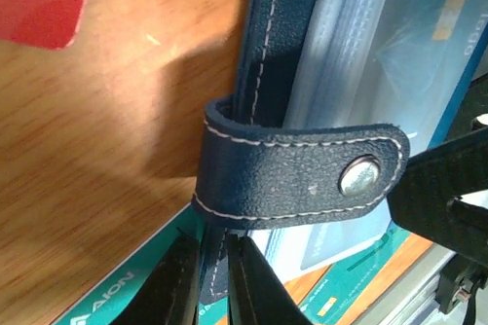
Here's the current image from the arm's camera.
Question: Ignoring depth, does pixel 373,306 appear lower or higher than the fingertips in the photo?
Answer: Lower.

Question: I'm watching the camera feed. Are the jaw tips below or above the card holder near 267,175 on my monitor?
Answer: Below.

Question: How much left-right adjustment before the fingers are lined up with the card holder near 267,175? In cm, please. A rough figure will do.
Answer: Right: 1 cm.

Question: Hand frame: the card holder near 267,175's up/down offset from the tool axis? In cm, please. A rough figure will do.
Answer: Up: 3 cm.

